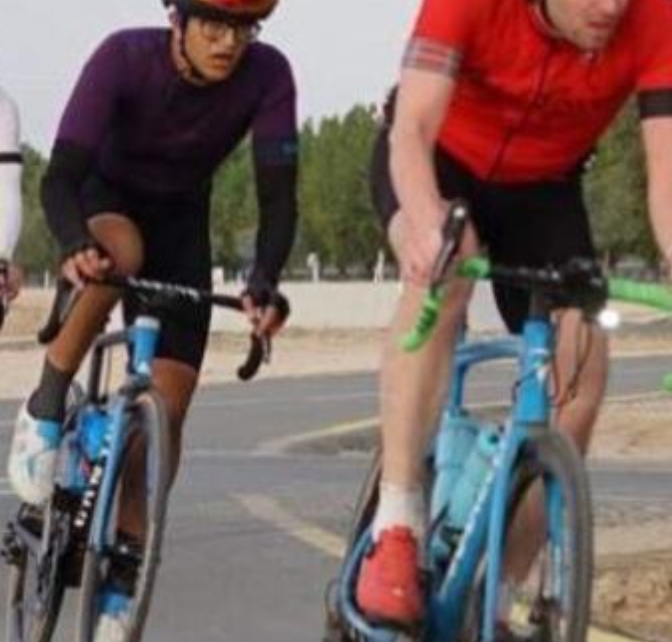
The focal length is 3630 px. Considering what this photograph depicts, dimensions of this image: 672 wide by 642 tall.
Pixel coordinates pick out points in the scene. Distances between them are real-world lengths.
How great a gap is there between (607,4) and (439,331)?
0.80 m

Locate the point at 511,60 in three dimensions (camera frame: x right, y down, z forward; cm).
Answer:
(35, -53, 735)

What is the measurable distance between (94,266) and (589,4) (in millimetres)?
2568

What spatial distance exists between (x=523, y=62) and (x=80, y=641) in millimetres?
2553

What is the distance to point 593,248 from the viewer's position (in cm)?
765

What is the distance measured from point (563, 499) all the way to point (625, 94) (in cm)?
108

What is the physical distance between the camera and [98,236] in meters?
9.67

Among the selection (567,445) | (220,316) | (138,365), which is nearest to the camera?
(567,445)

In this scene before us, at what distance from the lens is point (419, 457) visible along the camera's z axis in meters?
7.49

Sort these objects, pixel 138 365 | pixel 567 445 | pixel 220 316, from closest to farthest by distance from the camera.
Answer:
pixel 567 445
pixel 138 365
pixel 220 316

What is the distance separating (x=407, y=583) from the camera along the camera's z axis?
7341 mm

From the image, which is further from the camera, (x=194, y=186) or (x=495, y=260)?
(x=194, y=186)

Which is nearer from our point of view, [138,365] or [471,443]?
[471,443]

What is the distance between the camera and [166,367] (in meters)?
9.63

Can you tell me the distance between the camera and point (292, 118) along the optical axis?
9552mm

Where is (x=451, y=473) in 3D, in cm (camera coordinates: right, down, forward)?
(24, 31, 742)

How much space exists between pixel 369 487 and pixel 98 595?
1701 millimetres

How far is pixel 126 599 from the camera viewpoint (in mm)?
9185

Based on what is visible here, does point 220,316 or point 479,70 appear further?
point 220,316

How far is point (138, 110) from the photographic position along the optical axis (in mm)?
9578

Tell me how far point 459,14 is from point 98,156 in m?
2.60

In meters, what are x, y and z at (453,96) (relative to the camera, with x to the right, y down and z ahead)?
(0.24, -0.46, 7.48)

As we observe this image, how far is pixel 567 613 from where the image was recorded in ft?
22.0
